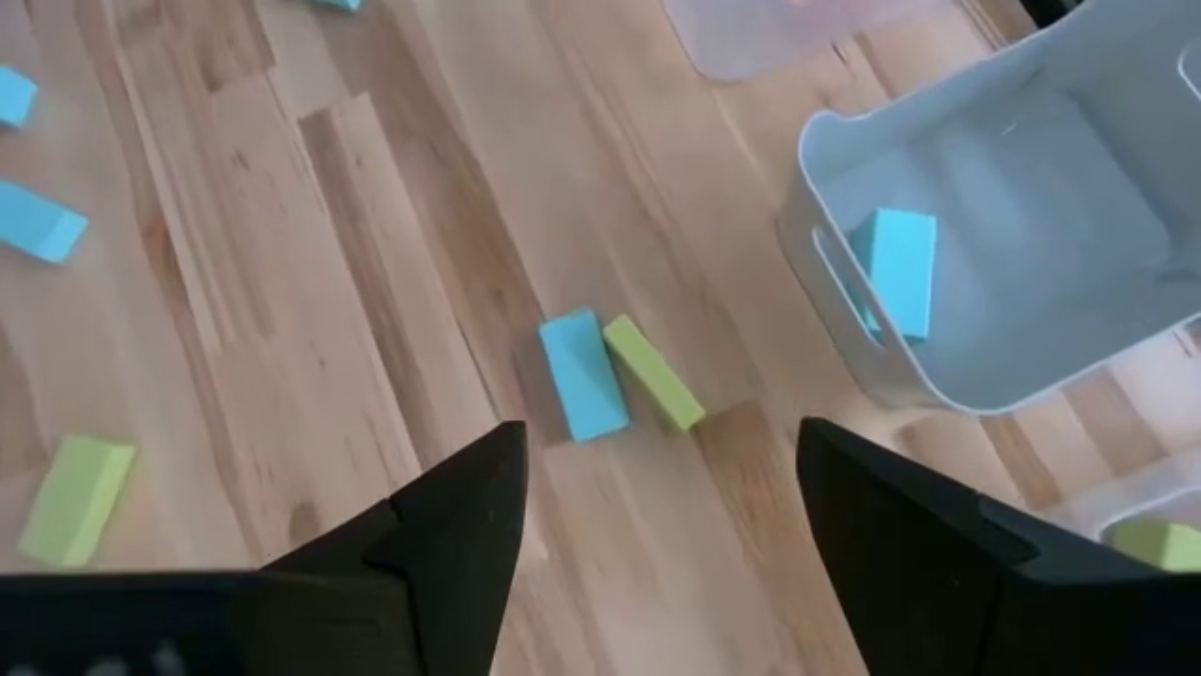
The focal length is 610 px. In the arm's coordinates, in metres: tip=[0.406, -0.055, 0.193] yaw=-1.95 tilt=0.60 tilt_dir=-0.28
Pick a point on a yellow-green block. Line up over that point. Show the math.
Yellow-green block: at (627, 340)
Spot straight below the gripper: (662, 471)
Offset right in the image ≈ -0.015 m
Offset up in the image ≈ 0.059 m
Image right, in the arm's axes = (cos(yaw), sin(yaw)) = (cos(-1.95), sin(-1.95)) = (-0.370, -0.929)
Image up, in the arm's axes = (-sin(yaw), cos(yaw)) = (0.929, -0.370)
Move = offset right * image right + offset up * image up = -0.015 * (-0.370, -0.929) + 0.059 * (0.929, -0.370) = (0.060, -0.008) m
Target = tip + move = (0.406, -0.055) + (0.060, -0.008) = (0.466, -0.063) m
Distance to move = sqrt(0.060^2 + (-0.008)^2) = 0.061 m
Lined up before moving (within 0.02 m)? 0.061 >= 0.02, so no
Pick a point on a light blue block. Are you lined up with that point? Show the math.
Light blue block: at (44, 228)
Spot straight below the gripper: (662, 471)
Offset right in the image ≈ -0.331 m
Offset up in the image ≈ 0.128 m
Image right, in the arm's axes = (cos(yaw), sin(yaw)) = (cos(-1.95), sin(-1.95)) = (-0.370, -0.929)
Image up, in the arm's axes = (-sin(yaw), cos(yaw)) = (0.929, -0.370)
Move = offset right * image right + offset up * image up = -0.331 * (-0.370, -0.929) + 0.128 * (0.929, -0.370) = (0.241, 0.260) m
Target = tip + move = (0.406, -0.055) + (0.241, 0.260) = (0.647, 0.205) m
Distance to move = sqrt(0.241^2 + 0.260^2) = 0.355 m
Lined up (within 0.02 m)? 0.355 >= 0.02, so no
